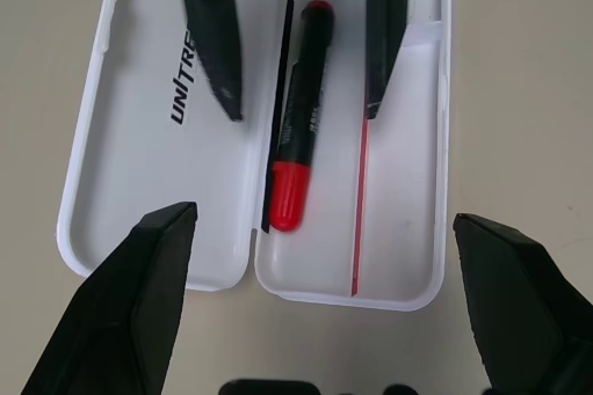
narrower than 3.6 centimetres, the marker located at (297, 136)? Reply YES or NO.
Answer:
YES.
